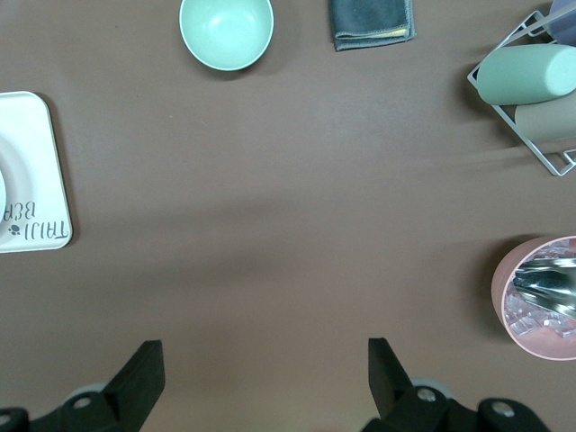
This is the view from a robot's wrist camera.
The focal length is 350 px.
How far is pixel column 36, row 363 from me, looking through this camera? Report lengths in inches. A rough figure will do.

26 in.

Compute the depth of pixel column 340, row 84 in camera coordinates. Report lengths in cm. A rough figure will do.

55 cm.

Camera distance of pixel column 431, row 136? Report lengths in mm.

563 mm.

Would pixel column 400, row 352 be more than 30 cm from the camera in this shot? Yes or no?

Yes.

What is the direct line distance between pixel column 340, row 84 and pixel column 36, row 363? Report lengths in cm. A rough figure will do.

75 cm.

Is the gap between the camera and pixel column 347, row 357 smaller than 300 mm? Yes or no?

No.

